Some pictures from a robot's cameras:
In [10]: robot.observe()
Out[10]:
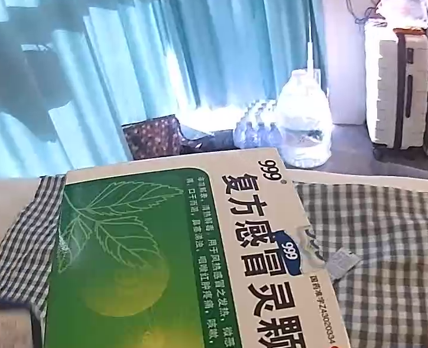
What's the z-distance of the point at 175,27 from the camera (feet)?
Approx. 6.9 feet
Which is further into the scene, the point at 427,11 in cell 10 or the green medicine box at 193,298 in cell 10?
The point at 427,11 in cell 10
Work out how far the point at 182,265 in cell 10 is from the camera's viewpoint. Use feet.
Approx. 0.3 feet
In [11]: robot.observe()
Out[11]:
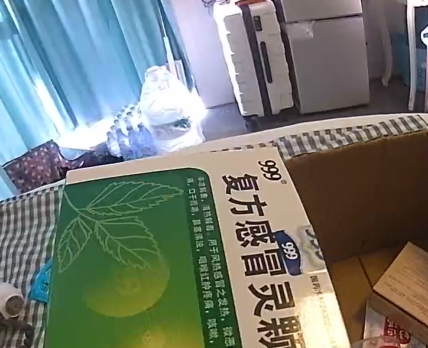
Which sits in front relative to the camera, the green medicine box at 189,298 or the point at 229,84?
The green medicine box at 189,298
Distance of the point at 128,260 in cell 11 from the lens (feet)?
Approx. 0.3 feet
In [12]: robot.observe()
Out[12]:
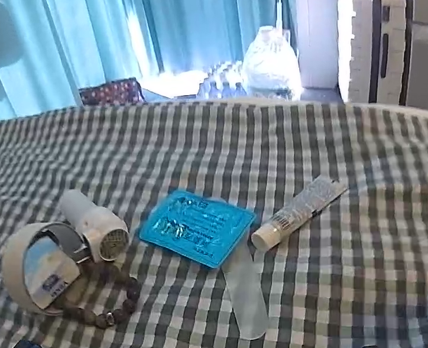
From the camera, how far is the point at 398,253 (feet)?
Approx. 0.9 feet
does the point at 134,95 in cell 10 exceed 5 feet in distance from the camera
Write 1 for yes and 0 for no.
1
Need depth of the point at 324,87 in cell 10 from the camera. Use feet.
Approx. 6.6 feet
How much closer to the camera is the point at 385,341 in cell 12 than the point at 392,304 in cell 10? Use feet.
0.5 feet
